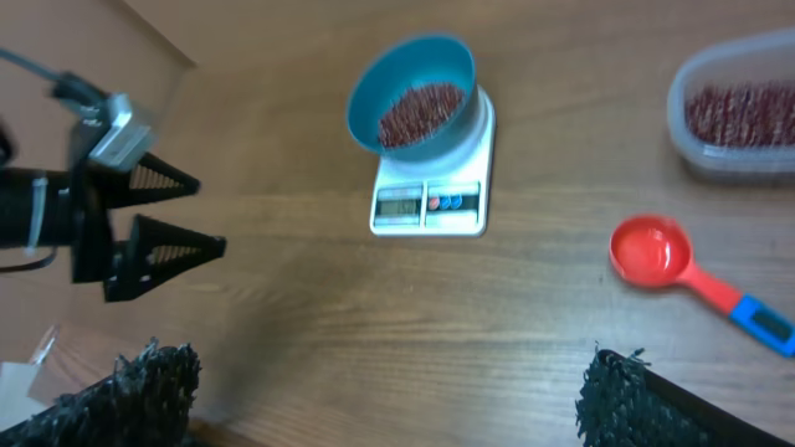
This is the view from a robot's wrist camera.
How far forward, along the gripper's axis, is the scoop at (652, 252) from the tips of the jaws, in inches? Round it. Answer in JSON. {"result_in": 10}
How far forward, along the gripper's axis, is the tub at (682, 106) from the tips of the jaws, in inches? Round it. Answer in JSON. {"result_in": 11}
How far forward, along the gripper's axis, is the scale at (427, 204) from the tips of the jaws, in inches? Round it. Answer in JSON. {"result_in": 15}
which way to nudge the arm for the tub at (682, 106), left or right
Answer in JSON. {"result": "right"}
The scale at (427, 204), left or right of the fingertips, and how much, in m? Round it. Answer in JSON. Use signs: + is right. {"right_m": 0.04}
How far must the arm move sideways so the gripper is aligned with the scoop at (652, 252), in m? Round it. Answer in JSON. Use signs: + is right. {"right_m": 0.24}
